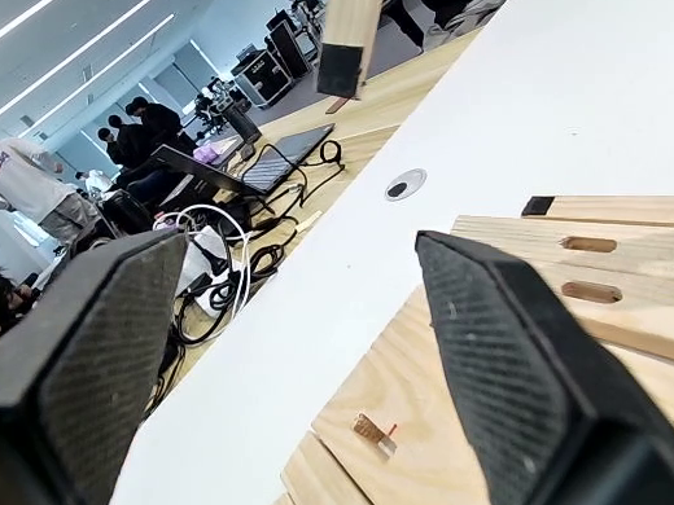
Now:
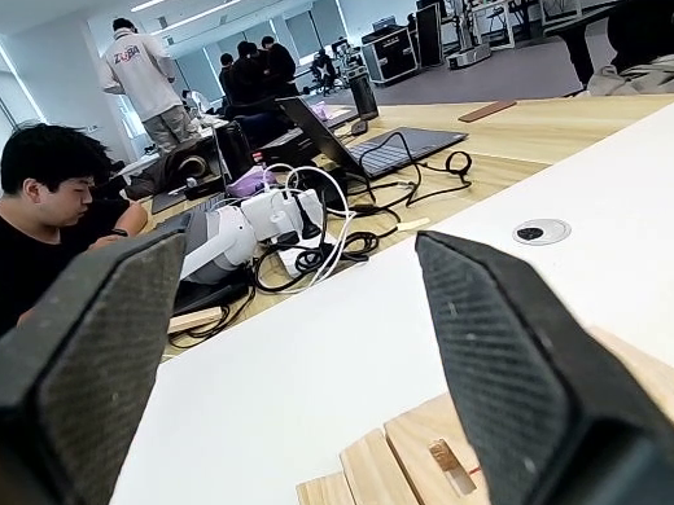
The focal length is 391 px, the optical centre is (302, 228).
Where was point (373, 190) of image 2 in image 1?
[270, 204]
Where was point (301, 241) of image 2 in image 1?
[214, 279]
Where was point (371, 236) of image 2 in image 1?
[275, 247]
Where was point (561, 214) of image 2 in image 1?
[417, 163]
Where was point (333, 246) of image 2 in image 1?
[240, 272]
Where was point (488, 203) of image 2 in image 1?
[360, 177]
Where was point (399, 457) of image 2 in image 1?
[331, 451]
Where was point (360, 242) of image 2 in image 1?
[267, 257]
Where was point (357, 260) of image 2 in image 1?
[268, 275]
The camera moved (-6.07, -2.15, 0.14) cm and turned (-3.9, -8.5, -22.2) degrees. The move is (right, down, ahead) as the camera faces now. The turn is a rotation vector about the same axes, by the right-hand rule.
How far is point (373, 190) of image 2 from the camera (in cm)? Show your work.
In image 1: (270, 204)
Lens distortion: small
Corrected for the turn = (270, 204) rotated by (3.9, 8.5, 22.2) degrees = (343, 178)
Shift in x = 343 - 373 = -30 px
Pixels from centre = 343 - 302 = 41 px
Depth = (focal length · move right - pixels from centre · move ahead) / shift = (391 · (-6.07) - 41 · 0.14) / (-30) = (-2373.37 - 5.74) / (-30) = -2379.11 / (-30) = 79.3 cm
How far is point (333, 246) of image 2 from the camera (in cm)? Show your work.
In image 1: (240, 272)
Lens distortion: small
Corrected for the turn = (240, 272) rotated by (3.9, 8.5, 22.2) degrees = (291, 230)
Shift in x = 291 - 333 = -42 px
Pixels from centre = 291 - 302 = -11 px
Depth = (focal length · move right - pixels from centre · move ahead) / shift = (391 · (-6.07) - (-11) · 0.14) / (-42) = (-2373.37 - (-1.54)) / (-42) = -2371.83 / (-42) = 56.5 cm
